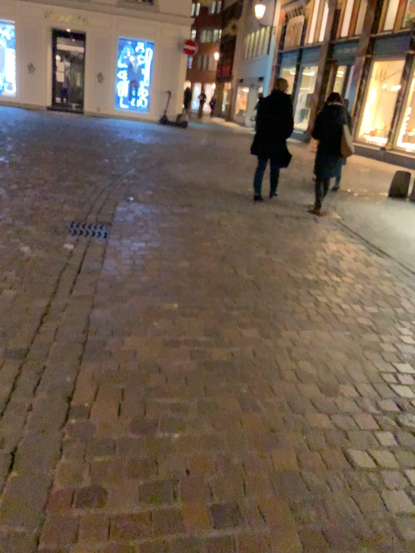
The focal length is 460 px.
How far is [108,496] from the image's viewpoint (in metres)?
1.58

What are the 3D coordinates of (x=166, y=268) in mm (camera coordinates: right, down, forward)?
(-317, -20, 3637)

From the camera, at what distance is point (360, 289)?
370 cm

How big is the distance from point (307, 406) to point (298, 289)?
1459 mm

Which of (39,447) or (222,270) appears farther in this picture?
(222,270)

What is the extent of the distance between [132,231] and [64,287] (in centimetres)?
143

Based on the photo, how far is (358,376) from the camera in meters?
2.46

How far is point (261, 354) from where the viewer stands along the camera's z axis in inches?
101

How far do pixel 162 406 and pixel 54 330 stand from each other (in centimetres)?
88

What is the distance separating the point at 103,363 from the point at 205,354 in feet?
1.77

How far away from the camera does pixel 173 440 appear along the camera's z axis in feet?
6.08

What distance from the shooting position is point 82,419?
6.33 feet

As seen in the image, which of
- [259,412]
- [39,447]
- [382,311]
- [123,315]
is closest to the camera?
[39,447]

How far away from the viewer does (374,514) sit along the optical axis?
1.61 metres

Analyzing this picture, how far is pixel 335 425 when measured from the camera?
6.71 feet

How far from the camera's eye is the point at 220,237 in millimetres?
4516

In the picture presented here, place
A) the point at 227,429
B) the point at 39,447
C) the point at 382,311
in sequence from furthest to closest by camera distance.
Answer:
the point at 382,311 > the point at 227,429 > the point at 39,447

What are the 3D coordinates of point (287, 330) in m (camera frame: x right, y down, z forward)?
(0.50, 0.37, 2.86)

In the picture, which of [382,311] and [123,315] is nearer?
[123,315]

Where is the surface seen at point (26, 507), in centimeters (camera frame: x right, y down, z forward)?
(-59, 78, 152)

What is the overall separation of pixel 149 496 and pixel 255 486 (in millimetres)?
381

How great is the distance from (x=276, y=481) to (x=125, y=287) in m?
1.85

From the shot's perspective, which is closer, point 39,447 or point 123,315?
point 39,447
